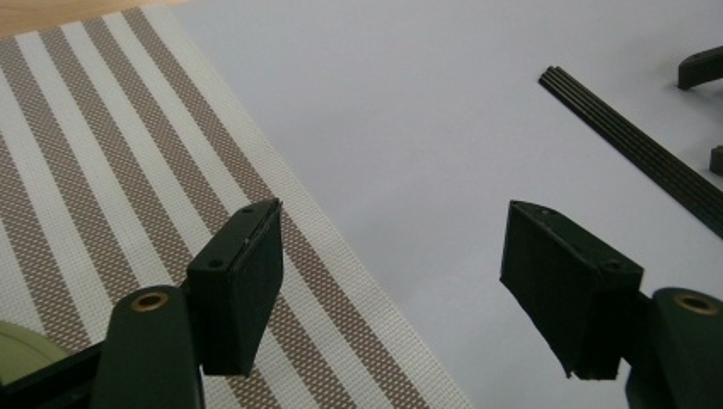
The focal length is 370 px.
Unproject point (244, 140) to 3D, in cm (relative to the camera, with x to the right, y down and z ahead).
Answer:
(-6.0, -3.3, 19.3)

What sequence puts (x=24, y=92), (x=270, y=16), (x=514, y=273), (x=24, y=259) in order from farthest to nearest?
1. (x=270, y=16)
2. (x=24, y=92)
3. (x=24, y=259)
4. (x=514, y=273)

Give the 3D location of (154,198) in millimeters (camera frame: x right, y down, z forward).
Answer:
(-95, -2, 170)

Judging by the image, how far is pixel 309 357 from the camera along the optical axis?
0.145 meters

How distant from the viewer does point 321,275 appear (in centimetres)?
16.3

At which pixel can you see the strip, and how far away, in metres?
(640, 149), 0.230 metres

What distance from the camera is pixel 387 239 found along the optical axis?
0.579 feet

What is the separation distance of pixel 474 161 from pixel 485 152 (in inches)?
0.41

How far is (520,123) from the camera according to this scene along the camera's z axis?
0.754ft

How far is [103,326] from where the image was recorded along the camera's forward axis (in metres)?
0.140

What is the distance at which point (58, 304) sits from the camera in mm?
142

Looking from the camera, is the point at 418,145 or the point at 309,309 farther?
the point at 418,145

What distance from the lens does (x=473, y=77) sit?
0.807 ft

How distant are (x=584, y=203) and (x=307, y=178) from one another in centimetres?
15.3

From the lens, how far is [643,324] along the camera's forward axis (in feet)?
0.217

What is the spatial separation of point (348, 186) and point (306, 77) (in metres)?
0.081

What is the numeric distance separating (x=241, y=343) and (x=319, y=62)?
19.8cm

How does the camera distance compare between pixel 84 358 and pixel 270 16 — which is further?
pixel 270 16
